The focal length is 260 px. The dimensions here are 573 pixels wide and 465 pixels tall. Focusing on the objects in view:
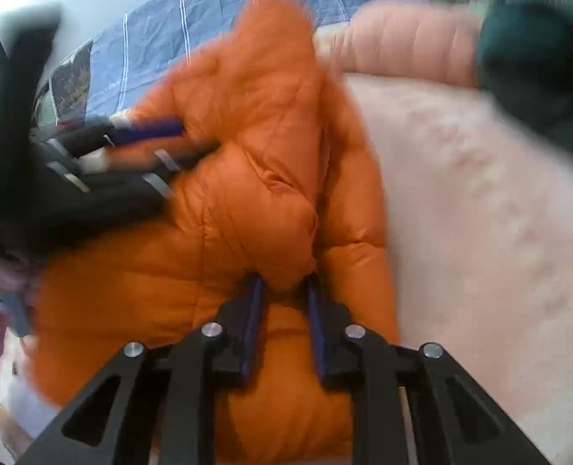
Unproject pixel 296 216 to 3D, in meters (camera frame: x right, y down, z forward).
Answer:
(0.004, -0.006, 0.095)

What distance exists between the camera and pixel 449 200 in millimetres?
141

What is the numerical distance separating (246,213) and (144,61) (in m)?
1.149

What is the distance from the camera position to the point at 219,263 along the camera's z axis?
0.336ft

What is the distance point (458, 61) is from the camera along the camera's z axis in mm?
222

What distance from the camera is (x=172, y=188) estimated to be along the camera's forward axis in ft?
0.344

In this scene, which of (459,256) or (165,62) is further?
(165,62)

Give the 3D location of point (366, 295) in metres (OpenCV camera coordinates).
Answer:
(0.033, 0.026, 0.101)

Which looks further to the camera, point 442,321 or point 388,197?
point 388,197

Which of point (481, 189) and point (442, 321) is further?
point (481, 189)

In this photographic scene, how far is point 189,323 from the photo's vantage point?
0.308 feet

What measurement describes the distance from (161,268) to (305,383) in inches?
2.76

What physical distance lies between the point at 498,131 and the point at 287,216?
0.222 metres

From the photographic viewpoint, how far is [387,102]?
0.755ft

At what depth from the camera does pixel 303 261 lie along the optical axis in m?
0.105

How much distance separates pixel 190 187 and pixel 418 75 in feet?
1.129

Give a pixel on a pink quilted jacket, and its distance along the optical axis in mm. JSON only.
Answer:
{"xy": [405, 43], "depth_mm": 265}

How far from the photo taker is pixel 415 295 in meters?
0.120
